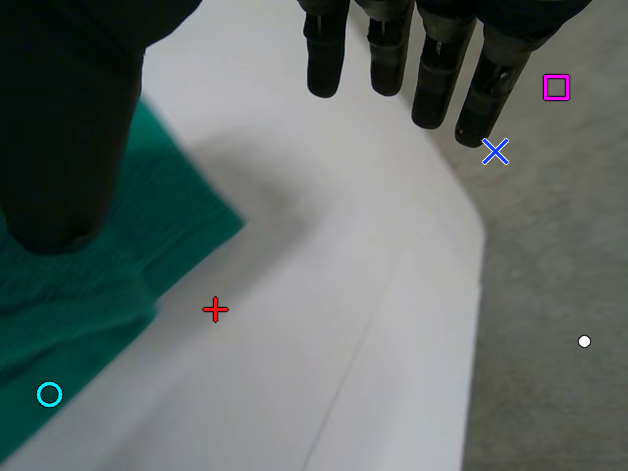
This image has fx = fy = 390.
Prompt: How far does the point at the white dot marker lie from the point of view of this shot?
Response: 63.0 centimetres

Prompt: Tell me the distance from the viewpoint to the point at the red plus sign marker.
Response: 18.4 centimetres

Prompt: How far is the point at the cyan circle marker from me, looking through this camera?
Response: 12.8 centimetres

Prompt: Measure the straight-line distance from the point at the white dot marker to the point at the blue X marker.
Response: 35.9 centimetres

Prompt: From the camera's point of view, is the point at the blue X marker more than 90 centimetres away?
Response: no

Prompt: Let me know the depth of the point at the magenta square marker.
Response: 48.3 centimetres

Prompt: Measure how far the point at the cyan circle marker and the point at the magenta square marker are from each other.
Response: 58.4 centimetres

